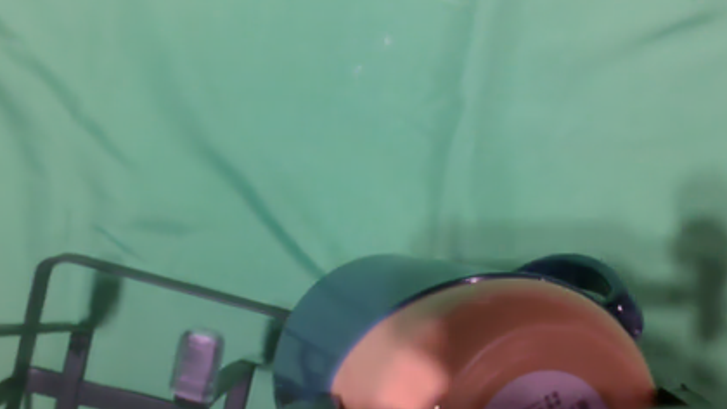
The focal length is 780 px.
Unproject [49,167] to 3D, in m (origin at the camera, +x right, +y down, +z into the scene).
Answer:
(-0.144, -0.017, 0.361)

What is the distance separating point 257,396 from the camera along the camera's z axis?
367 mm

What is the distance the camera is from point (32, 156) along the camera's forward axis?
1.185 ft

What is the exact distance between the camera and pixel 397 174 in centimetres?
35.7

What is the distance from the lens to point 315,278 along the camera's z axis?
36.2 cm

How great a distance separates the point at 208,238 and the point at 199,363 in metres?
0.145

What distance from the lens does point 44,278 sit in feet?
1.195

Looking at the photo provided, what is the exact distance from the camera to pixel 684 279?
0.358 m

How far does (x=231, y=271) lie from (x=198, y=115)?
0.073 meters

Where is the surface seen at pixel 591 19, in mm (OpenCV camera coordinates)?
(101, -81, 349)

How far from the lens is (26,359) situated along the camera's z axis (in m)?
0.366

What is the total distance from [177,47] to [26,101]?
7.3 centimetres

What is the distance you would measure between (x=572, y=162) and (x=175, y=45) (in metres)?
0.187

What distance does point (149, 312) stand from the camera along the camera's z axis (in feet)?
1.196

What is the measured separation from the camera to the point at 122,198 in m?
0.362

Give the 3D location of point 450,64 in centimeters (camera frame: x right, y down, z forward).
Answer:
(3.9, -6.2, 35.2)

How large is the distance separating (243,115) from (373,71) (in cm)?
6.2

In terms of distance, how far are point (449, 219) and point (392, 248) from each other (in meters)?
0.030
